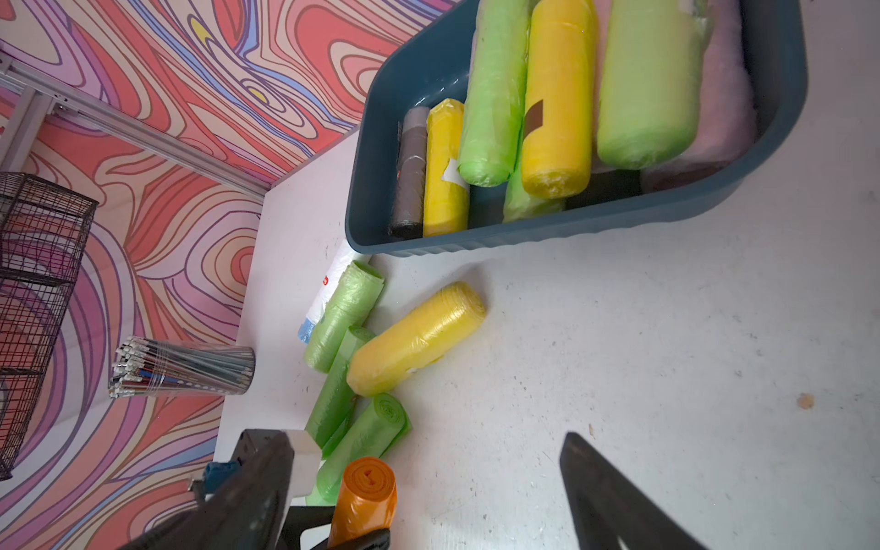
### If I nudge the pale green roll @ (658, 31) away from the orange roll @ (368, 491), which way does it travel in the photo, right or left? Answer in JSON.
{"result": "right"}

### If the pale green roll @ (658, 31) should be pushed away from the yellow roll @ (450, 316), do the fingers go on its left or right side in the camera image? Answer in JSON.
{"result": "left"}

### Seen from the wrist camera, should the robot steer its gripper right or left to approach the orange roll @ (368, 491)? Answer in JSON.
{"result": "left"}

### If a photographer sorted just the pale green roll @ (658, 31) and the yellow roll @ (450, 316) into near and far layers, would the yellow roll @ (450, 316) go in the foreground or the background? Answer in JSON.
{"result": "the background"}

